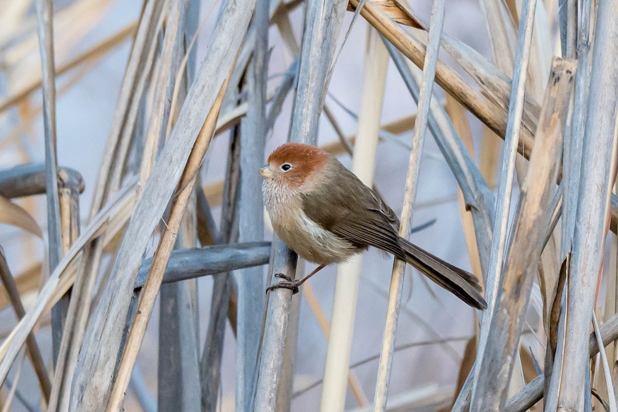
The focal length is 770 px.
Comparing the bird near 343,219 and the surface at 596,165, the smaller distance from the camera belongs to the surface at 596,165.
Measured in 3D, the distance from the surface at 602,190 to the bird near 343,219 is 126 mm.
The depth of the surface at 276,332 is 276 mm.
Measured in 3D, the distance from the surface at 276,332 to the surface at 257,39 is 145 mm.
